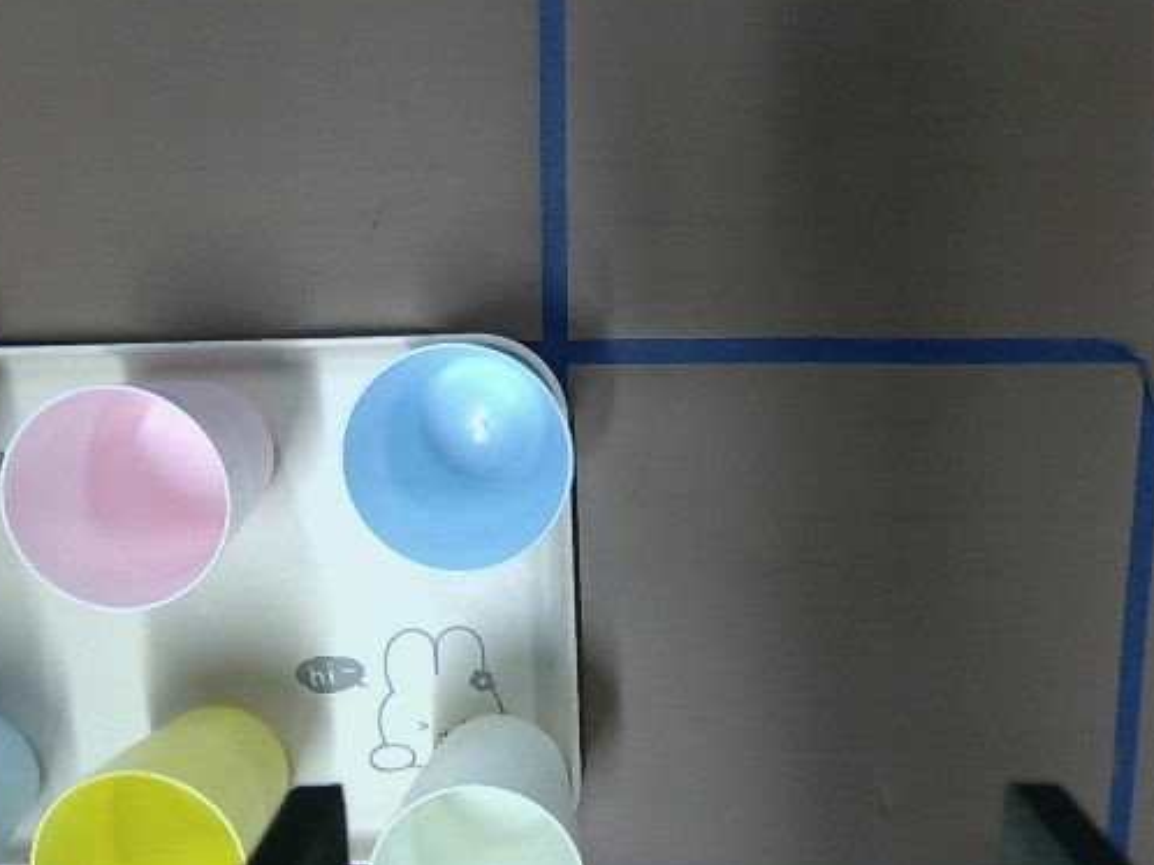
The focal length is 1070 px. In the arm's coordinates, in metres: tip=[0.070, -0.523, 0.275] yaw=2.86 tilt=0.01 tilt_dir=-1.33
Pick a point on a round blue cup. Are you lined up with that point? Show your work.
Round blue cup: at (459, 451)
Spot straight below the gripper: (639, 485)
Error right in the image ≈ -0.071 m
Error up in the image ≈ 0.017 m
Image right, in the arm's axes = (cos(yaw), sin(yaw)) = (cos(2.86), sin(2.86)) = (-0.961, 0.278)
Image up, in the arm's axes = (-sin(yaw), cos(yaw)) = (-0.278, -0.961)
Move = error right × image right + error up × image up = -0.071 × (-0.961, 0.278) + 0.017 × (-0.278, -0.961) = (0.064, -0.036) m
New position = tip + move = (0.070, -0.523) + (0.064, -0.036) = (0.134, -0.559) m
Length of the move = √(0.064² + (-0.036)²) = 0.073 m
Lined up (within 0.02 m)? 0.073 ≥ 0.02, so no
